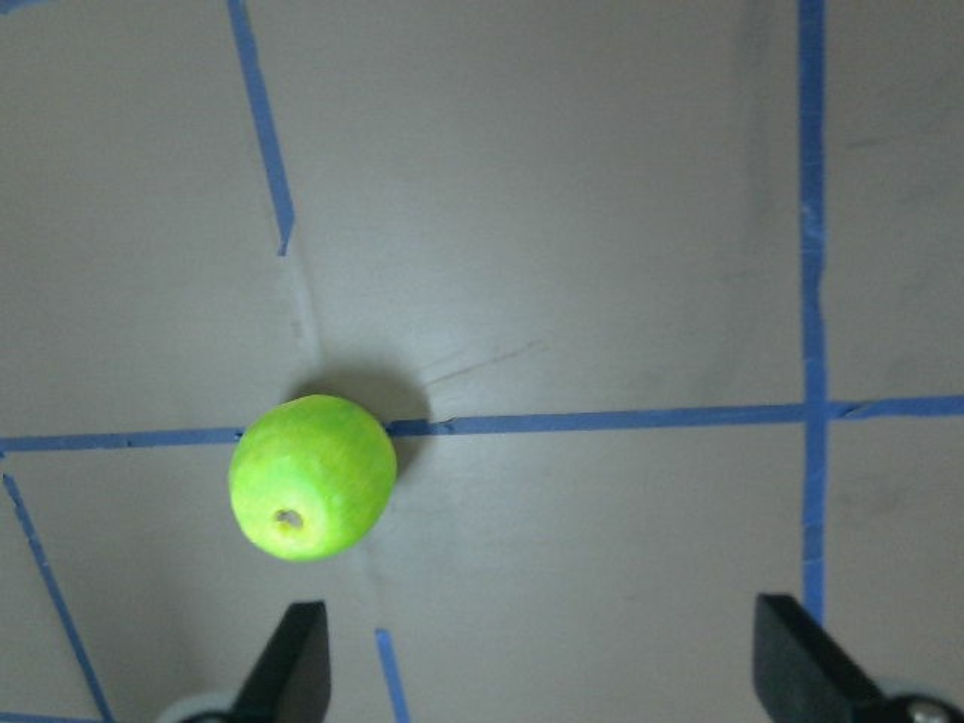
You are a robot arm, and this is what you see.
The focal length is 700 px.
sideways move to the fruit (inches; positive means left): +3.7
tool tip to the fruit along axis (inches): 6.6
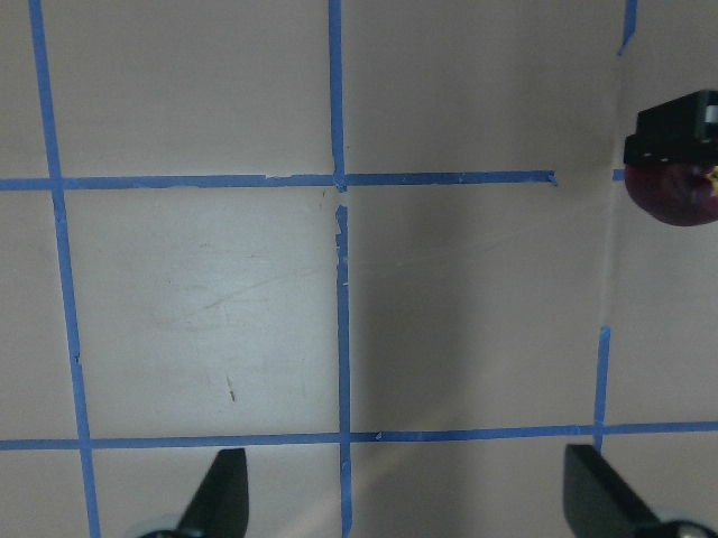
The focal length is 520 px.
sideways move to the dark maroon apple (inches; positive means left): -7.9
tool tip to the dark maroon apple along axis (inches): 7.7
